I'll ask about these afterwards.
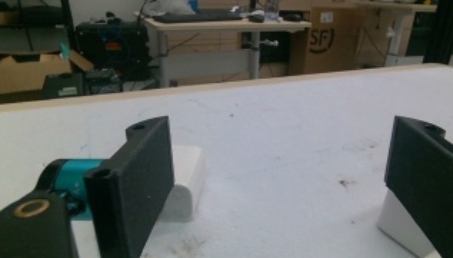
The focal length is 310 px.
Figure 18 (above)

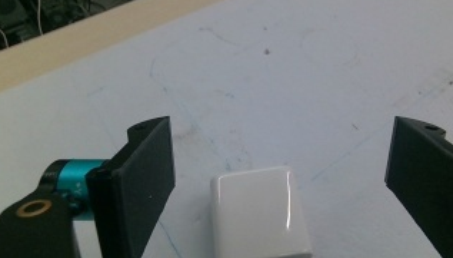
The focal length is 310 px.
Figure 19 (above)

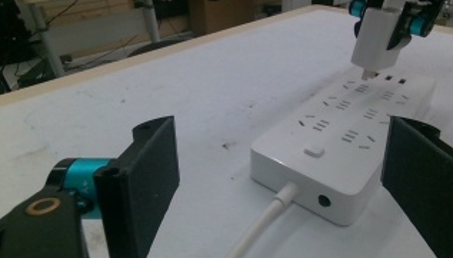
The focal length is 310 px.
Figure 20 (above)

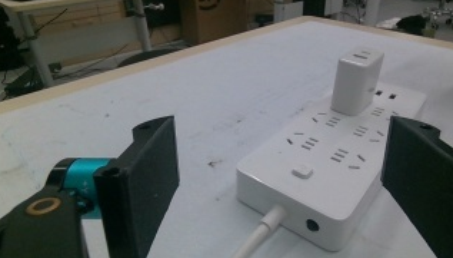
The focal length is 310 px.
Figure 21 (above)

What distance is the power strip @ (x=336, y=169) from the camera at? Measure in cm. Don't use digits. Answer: Twenty-one centimetres.
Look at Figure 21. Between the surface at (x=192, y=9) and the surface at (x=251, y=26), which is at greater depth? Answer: The surface at (x=251, y=26).
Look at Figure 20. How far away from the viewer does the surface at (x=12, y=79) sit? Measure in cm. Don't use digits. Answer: Two hundred sixteen centimetres.
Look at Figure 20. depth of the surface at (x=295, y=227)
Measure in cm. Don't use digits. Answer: Twenty centimetres.
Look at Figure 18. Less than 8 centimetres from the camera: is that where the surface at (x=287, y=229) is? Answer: No.
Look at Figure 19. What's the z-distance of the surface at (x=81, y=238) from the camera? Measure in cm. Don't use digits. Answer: Nineteen centimetres.
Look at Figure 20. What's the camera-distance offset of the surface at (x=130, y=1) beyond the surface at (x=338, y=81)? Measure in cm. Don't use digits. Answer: Two hundred seven centimetres.
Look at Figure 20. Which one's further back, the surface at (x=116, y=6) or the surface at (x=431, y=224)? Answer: The surface at (x=116, y=6).
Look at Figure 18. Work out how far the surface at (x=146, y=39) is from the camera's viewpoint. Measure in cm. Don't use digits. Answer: Two hundred sixty-eight centimetres.
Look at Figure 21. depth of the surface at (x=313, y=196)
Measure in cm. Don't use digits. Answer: Nineteen centimetres.
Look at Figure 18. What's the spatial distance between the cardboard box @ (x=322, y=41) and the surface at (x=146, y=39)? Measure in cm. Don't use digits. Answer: One hundred forty-eight centimetres.
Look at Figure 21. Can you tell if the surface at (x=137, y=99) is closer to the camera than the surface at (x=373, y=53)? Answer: No.
